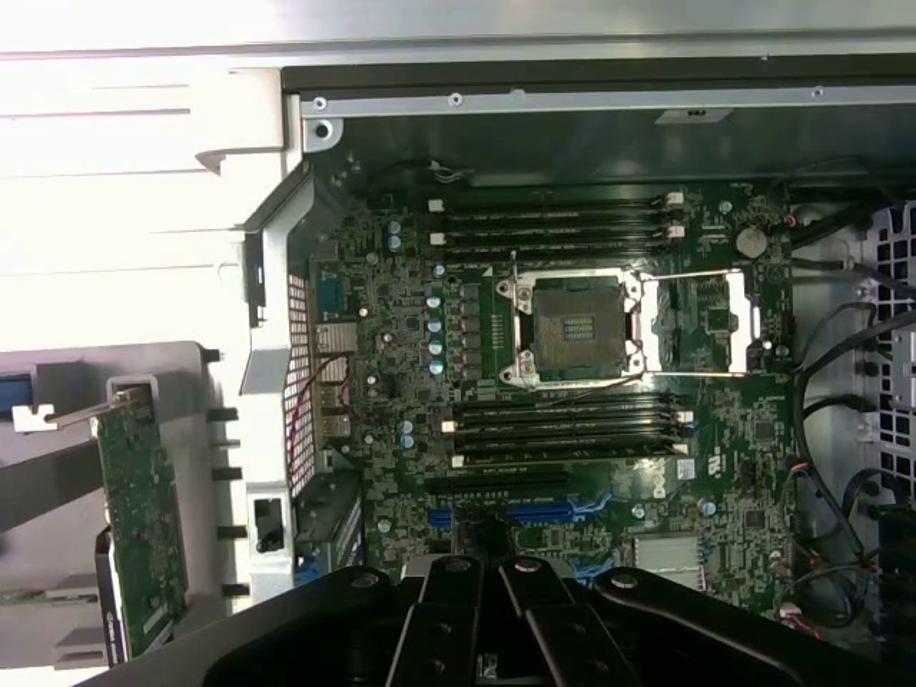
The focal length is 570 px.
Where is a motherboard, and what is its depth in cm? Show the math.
Position in the image: (561, 358)
Endpoints: (321, 397), (790, 397)
Span in the image = 790 - 321 = 469 px
Actual span ≈ 30.1 cm
Depth = focal length × actual span / span in the image = 570 × 30.1 / 469 = 36.6 cm
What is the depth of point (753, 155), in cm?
30.9
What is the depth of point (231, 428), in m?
0.375
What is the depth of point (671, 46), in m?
0.366
